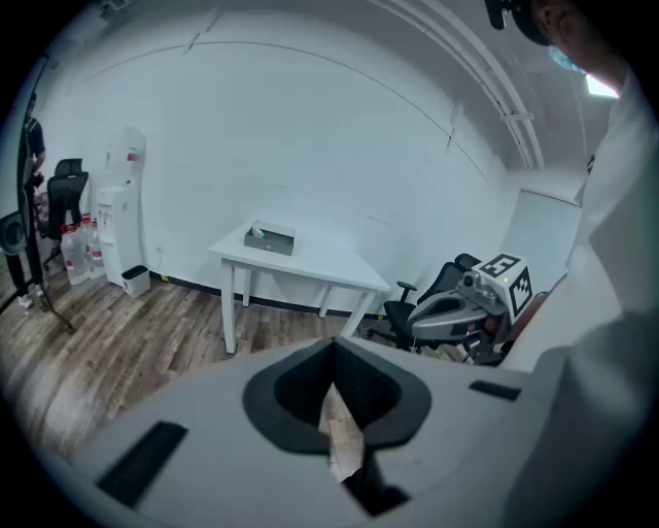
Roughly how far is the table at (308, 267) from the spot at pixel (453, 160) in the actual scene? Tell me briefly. Straight line: 1653 millimeters.
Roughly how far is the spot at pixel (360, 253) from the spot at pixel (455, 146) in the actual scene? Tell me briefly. Straight line: 1407 millimeters.
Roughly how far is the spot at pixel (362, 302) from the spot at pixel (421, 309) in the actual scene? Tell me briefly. Straight line: 625 millimeters.
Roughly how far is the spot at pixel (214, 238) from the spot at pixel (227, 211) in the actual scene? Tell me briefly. Straight line: 240 millimeters.
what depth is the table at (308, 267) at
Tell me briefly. Depth: 675 millimeters.
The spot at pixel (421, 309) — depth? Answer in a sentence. I'd say 223 millimeters.
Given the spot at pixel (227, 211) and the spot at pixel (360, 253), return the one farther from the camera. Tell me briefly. Looks like the spot at pixel (360, 253).
